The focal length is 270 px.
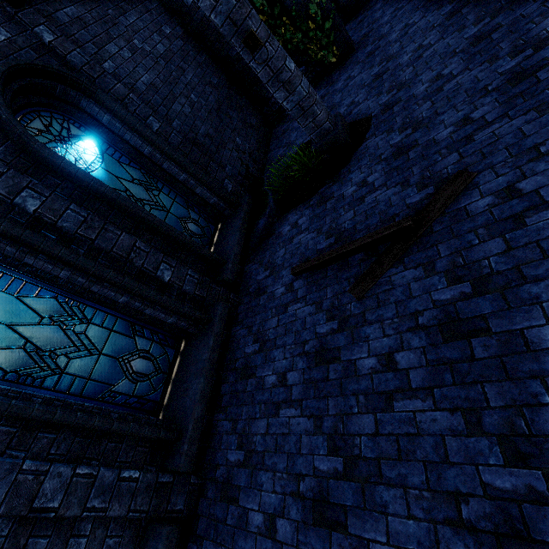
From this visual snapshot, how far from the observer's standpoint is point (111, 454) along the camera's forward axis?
3.31 metres

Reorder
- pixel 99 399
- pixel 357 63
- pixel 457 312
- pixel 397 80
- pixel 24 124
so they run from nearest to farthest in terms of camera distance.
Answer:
pixel 457 312, pixel 99 399, pixel 24 124, pixel 397 80, pixel 357 63

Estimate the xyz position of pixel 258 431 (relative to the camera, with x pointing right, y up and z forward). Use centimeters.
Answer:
(-21, -206, 362)

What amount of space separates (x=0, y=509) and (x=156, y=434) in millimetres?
1409

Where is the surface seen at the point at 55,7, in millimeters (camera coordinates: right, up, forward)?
(-3986, 4860, 4992)

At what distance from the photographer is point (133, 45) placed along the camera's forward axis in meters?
6.11

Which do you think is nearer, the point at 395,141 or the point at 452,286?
the point at 452,286

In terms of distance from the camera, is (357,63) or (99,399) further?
(357,63)

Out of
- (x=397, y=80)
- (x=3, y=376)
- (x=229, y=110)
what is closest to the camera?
(x=3, y=376)

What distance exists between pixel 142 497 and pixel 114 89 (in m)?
6.65

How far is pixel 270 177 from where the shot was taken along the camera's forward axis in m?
7.67

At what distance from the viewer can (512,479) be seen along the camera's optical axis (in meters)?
1.86

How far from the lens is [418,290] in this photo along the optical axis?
9.82 ft

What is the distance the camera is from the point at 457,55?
446cm

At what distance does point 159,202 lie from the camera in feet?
18.4

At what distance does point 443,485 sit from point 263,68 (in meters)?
5.76

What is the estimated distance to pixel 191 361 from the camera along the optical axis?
175 inches

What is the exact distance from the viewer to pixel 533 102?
3.11m

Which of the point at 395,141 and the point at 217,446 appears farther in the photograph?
the point at 395,141

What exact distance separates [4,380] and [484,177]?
19.5 ft

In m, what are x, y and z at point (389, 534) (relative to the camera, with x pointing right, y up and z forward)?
(0.91, -2.06, 2.17)

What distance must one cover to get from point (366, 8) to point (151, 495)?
1341 centimetres

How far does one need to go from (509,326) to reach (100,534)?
4597 mm
